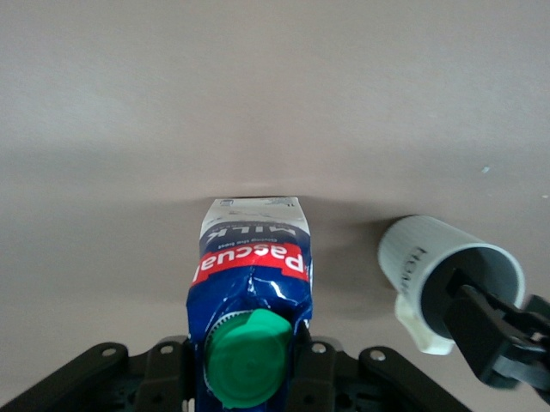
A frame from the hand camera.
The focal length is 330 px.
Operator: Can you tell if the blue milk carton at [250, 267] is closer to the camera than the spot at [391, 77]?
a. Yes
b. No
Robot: a
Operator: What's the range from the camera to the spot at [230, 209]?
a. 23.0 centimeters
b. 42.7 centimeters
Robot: a
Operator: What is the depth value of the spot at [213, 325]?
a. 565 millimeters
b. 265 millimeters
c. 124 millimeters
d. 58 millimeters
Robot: c
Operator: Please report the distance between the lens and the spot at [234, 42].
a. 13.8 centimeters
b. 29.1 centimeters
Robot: b
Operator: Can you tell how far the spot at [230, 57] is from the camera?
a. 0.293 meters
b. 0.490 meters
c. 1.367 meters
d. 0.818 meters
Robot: a
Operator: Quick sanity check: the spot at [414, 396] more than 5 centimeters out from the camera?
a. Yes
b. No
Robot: a
